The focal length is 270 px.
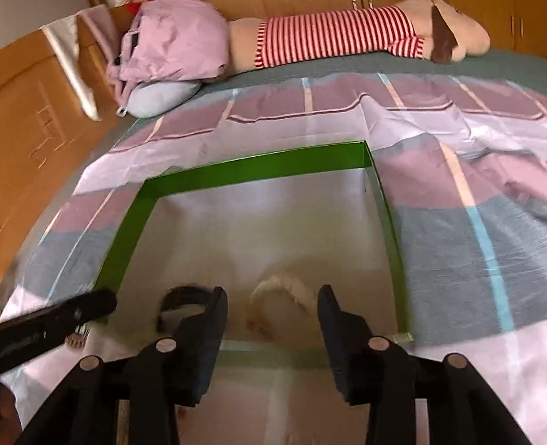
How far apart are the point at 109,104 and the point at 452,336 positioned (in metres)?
0.986

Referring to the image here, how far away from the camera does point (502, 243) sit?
216mm

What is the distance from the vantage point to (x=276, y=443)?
0.530 feet

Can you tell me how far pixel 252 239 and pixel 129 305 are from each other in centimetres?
16.3

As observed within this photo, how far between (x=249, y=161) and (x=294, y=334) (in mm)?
187

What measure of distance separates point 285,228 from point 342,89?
0.389 metres

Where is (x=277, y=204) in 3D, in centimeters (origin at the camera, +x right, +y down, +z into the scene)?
(0.5, -2.3, 33.5)

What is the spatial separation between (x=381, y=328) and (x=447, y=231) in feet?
0.433

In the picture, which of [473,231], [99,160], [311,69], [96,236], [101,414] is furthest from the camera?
[311,69]

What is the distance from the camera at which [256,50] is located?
74.7 cm

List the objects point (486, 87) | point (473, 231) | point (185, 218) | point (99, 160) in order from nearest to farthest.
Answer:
1. point (473, 231)
2. point (185, 218)
3. point (486, 87)
4. point (99, 160)

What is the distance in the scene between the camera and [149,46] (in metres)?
0.593

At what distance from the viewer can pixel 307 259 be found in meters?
0.275

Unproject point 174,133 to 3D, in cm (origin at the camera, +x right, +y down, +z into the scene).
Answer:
(-23.6, -21.3, 59.3)

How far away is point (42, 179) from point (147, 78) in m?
0.387

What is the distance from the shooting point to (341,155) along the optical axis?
28.1 centimetres

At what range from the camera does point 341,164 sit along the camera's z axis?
28.8 centimetres

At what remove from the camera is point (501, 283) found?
0.630ft

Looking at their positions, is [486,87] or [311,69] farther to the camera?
[311,69]

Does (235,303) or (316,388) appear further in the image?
(235,303)

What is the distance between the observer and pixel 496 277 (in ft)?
0.649

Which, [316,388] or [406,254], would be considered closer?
[316,388]

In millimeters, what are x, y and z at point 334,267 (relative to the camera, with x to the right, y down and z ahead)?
(60, 44, 261)
